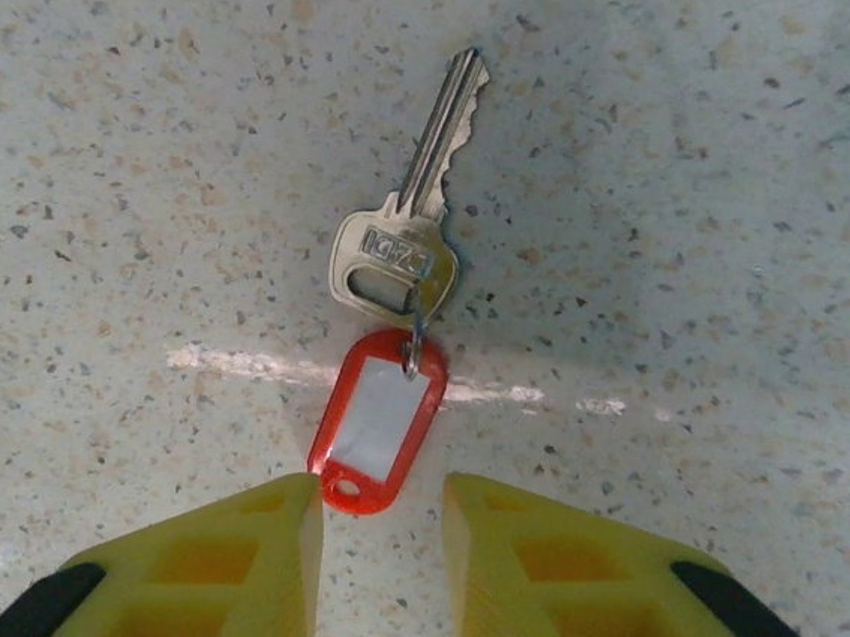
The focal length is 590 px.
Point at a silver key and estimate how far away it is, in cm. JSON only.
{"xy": [389, 251], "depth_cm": 11.7}
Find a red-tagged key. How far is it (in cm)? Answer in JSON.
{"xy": [378, 415], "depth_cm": 12.9}
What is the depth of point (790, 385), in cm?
10.7
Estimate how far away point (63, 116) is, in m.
0.124
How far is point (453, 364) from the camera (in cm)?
12.1
